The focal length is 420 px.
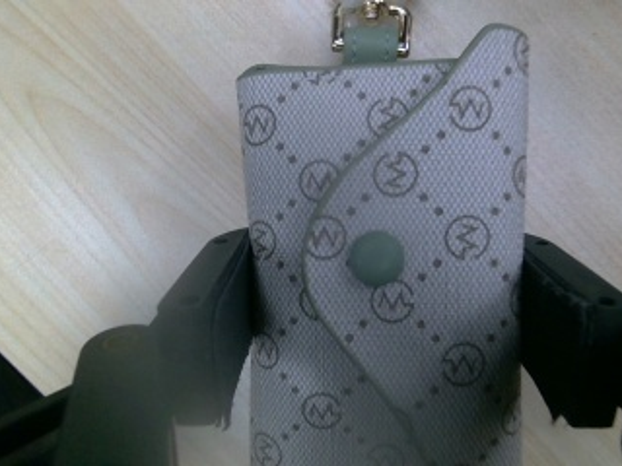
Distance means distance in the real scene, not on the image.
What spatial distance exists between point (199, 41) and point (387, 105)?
0.219 feet

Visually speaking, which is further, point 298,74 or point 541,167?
point 541,167

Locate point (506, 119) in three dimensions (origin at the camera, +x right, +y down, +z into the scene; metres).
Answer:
(0.035, -0.020, 0.073)

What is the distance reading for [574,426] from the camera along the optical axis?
6.7 cm

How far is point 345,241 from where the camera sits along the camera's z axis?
7.7 cm

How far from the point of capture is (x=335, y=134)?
0.258 feet

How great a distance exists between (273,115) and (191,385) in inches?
1.98

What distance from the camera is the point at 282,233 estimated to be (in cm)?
8.3

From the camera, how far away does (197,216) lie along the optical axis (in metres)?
0.125

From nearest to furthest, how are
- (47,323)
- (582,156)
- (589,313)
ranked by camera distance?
(589,313) < (582,156) < (47,323)

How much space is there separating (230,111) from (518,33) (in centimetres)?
7.5

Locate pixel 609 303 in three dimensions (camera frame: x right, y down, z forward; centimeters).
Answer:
(4.8, 1.1, 6.4)

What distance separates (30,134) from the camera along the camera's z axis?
12.9 centimetres

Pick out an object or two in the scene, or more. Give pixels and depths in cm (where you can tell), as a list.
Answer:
- metal ring [370,22]
- grey patterned key pouch [383,263]: 7.5 cm

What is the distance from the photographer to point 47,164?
0.427ft

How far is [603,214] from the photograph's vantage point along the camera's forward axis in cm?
10.8

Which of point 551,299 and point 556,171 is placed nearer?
point 551,299

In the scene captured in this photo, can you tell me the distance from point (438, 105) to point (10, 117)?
12.5cm
